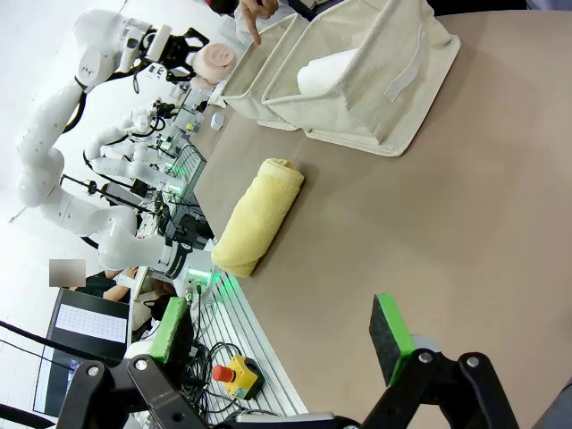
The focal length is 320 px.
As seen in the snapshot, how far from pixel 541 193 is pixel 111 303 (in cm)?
148.6

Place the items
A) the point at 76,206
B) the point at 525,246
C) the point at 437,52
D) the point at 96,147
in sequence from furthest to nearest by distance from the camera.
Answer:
the point at 96,147 → the point at 76,206 → the point at 437,52 → the point at 525,246

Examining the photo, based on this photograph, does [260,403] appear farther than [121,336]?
No

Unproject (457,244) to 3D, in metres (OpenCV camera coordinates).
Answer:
(0.169, 0.023, 0.293)

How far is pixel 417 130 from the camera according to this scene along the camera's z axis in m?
0.384

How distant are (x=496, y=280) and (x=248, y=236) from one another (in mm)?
394

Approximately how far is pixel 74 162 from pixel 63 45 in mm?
1811

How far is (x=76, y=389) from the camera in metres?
0.075

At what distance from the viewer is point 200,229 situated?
8.353 feet

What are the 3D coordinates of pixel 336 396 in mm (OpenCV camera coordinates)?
(57, 201, 333)

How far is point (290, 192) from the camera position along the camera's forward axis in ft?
1.786

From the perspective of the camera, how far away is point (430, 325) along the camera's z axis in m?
0.282

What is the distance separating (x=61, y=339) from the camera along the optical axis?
950 millimetres

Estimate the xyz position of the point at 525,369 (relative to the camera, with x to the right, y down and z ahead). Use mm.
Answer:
(191, 119, 190)

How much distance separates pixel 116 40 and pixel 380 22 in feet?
1.727

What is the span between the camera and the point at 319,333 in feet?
1.302

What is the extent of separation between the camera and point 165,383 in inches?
3.28

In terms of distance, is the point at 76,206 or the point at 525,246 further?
the point at 76,206

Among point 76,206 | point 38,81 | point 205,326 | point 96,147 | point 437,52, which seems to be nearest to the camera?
point 437,52

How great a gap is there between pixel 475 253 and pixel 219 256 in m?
0.412

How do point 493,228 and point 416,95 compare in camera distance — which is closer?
point 493,228

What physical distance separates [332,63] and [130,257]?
0.792 meters

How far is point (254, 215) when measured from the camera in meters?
0.543
